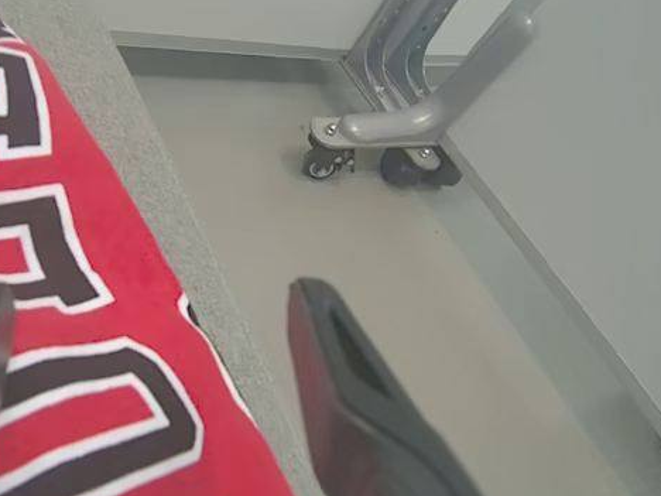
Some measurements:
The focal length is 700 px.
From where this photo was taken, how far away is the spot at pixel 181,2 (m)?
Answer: ~0.71 m.
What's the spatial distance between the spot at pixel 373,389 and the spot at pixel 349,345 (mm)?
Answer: ~9 mm.
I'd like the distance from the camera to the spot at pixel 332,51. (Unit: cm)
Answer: ~89 cm.
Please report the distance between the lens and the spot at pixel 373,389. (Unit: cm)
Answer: ~9 cm.
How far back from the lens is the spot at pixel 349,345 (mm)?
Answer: ~97 mm.
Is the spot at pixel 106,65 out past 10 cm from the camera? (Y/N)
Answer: Y.
